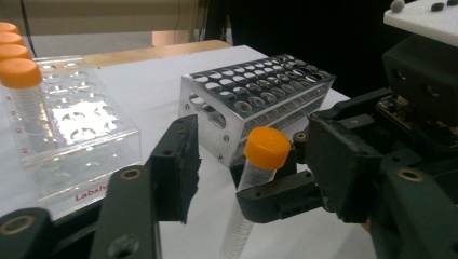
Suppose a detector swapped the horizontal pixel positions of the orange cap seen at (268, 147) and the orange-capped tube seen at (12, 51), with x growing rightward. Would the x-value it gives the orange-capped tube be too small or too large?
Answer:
too large
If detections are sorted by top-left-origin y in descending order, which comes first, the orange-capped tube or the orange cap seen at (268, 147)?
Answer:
the orange cap
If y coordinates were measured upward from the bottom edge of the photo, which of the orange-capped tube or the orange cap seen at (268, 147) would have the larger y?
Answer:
the orange-capped tube
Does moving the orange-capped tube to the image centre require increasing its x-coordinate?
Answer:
yes
